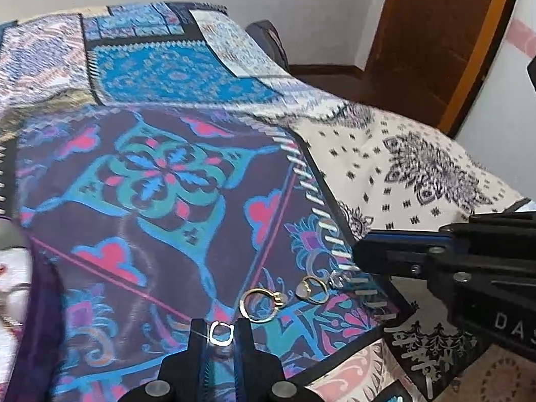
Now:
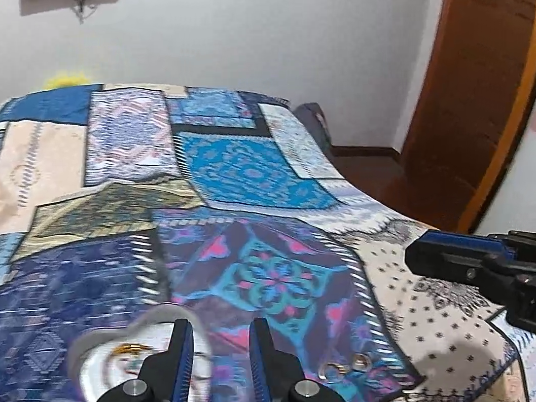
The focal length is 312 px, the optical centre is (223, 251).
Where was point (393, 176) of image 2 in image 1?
[357, 92]
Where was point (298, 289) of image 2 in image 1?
[198, 178]
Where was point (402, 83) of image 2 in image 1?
[363, 0]
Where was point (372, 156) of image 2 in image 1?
[333, 75]
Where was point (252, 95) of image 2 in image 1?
[184, 4]
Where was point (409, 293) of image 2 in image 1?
[378, 185]
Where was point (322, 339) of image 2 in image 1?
[239, 253]
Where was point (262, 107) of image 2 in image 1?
[194, 13]
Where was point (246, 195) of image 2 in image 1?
[163, 94]
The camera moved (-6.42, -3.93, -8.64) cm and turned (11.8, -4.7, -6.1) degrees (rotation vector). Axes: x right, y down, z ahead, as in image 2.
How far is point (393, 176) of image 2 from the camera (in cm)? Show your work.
In image 1: (357, 92)
Lens distortion: too large to triangulate
Depth by eye ≈ 182.2 cm
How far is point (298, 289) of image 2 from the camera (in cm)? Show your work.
In image 1: (198, 178)
Lens distortion: small
With the camera's turn undone = (198, 178) rotated by (-11.8, 4.7, 6.1) degrees = (228, 243)
Disparity in x = 228 - 298 = -70 px
Pixels from centre = 228 - 223 = 5 px
Depth = (focal length × move right - pixels from centre × move ahead) / disparity = (312 × (-6.42) - 5 × (-8.64)) / (-70) = (-2003.04 - (-43.2)) / (-70) = -1959.84 / (-70) = 28.0 cm
